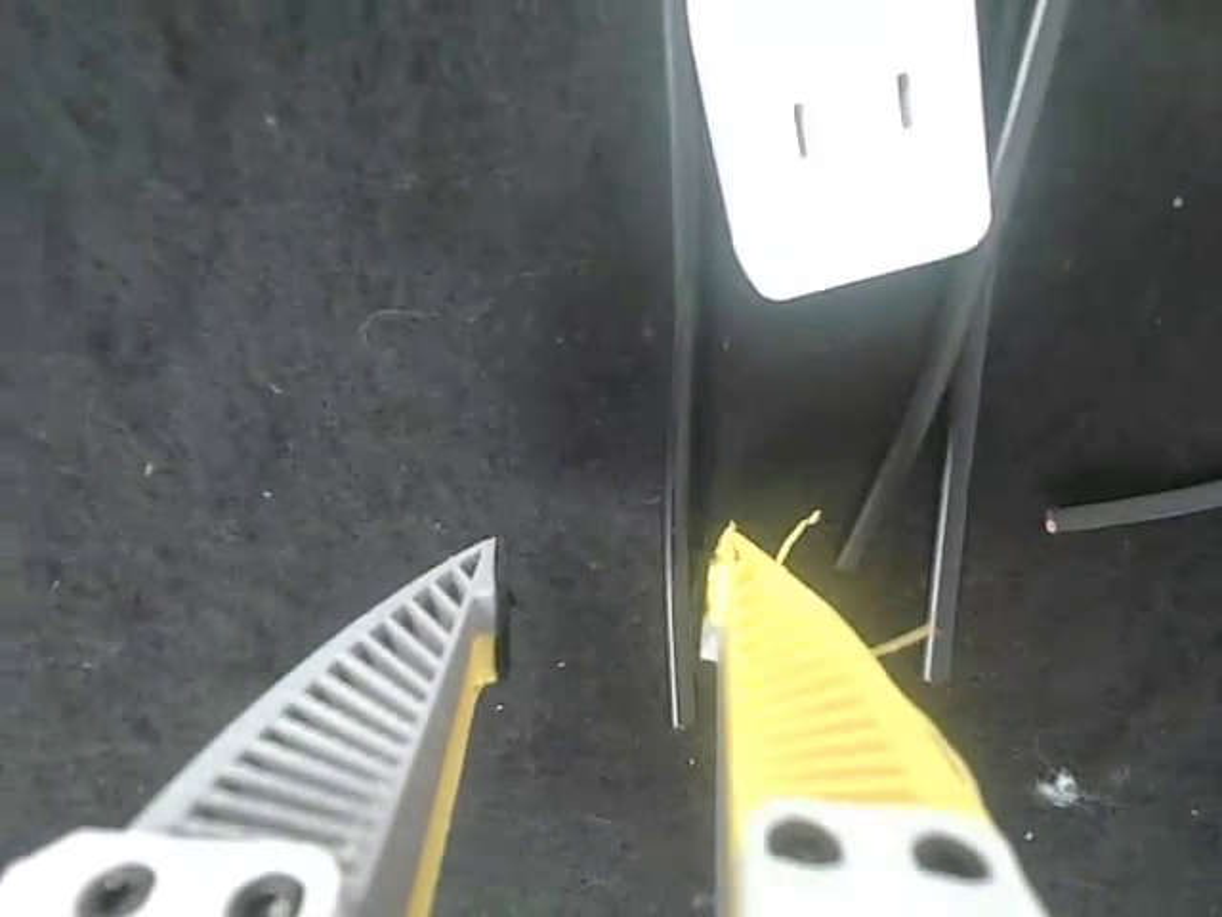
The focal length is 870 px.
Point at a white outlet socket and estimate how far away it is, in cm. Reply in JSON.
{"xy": [842, 104], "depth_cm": 9.8}
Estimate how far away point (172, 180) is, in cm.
12.3
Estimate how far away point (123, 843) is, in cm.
7.2
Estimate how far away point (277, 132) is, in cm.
12.0
